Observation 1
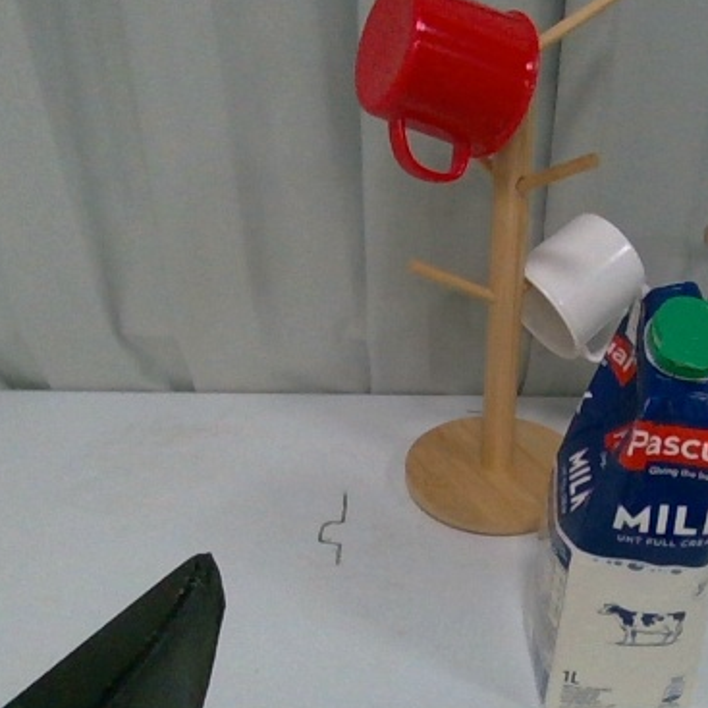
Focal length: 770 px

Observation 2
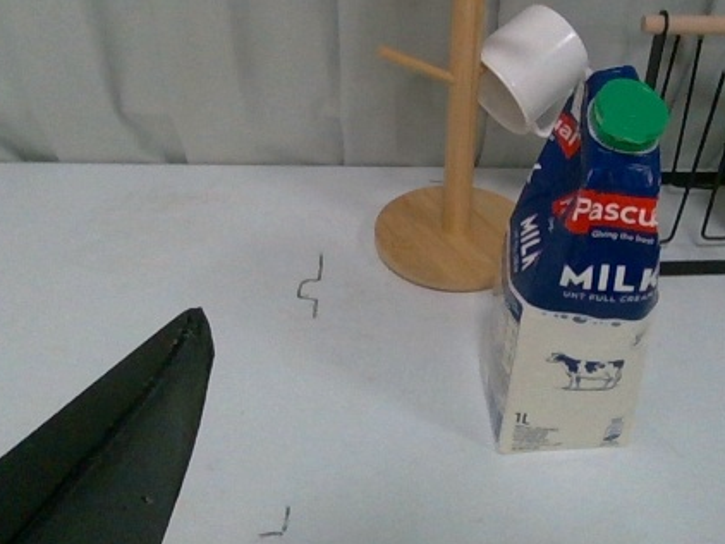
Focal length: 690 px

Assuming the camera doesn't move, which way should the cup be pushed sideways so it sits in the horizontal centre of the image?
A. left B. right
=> A
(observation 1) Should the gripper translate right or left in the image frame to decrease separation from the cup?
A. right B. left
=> A
